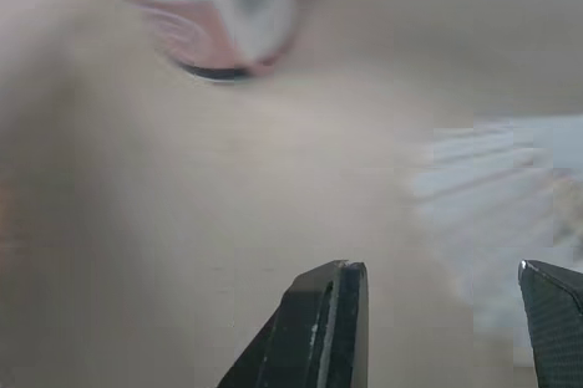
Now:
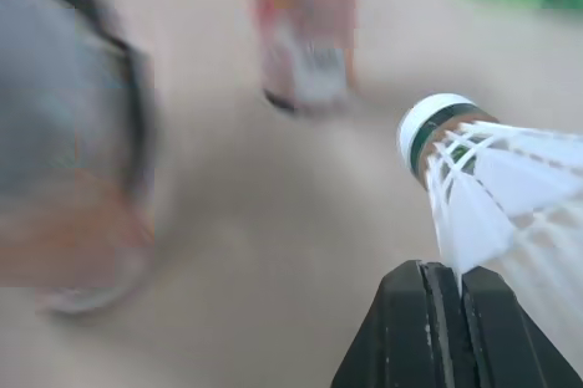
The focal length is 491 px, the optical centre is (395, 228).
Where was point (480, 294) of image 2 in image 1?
on the gripper
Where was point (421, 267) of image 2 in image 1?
on the gripper
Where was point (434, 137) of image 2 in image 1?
moved
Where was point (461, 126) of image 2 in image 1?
moved
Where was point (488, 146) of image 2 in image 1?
moved
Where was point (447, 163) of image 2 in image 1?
moved
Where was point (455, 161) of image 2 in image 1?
moved
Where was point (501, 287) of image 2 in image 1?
on the gripper
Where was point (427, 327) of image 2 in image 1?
on the gripper
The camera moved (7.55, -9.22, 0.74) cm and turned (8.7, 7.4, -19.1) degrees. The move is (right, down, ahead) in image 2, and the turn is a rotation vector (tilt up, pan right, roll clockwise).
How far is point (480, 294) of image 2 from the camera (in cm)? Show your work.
In image 1: it moves with the camera, so can't triangulate
Estimated depth ≈ 7.3 cm
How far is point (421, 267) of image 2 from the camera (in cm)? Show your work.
In image 1: it moves with the camera, so can't triangulate
Estimated depth ≈ 8.4 cm
